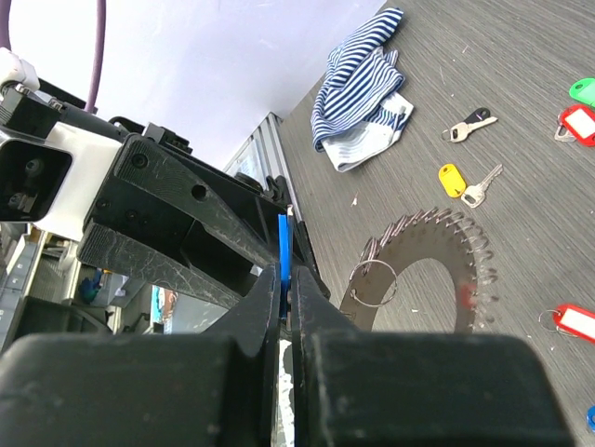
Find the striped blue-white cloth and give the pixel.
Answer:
(364, 88)

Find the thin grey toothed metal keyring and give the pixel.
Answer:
[423,279]

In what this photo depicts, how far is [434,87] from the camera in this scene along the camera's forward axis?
49.2 cm

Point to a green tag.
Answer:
(583, 89)

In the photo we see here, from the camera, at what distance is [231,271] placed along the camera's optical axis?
0.210m

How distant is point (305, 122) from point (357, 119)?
0.184 meters

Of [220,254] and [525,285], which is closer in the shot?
[220,254]

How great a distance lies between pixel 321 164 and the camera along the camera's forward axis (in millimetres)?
630

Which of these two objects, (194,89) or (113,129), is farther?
(194,89)

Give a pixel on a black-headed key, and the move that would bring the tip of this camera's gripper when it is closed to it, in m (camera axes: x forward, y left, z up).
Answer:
(469, 123), offset (0.280, -0.213, 0.141)

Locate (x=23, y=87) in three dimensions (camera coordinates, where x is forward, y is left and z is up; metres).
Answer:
(0.162, 0.121, 0.063)

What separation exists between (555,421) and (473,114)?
0.469m

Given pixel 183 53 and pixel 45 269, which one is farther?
pixel 45 269

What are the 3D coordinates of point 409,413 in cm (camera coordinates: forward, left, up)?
(3.0, -1.0, -1.6)

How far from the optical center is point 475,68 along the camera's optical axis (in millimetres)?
452

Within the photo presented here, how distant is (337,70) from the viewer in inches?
23.24

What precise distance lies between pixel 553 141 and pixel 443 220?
12.9 centimetres

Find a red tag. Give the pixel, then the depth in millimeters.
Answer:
[576,123], 339 millimeters

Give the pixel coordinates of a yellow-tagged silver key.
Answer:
[462,184]

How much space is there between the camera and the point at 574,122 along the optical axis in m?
0.341

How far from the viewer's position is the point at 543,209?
0.342m

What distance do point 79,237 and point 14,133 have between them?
59mm

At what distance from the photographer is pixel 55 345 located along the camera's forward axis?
1.34 inches
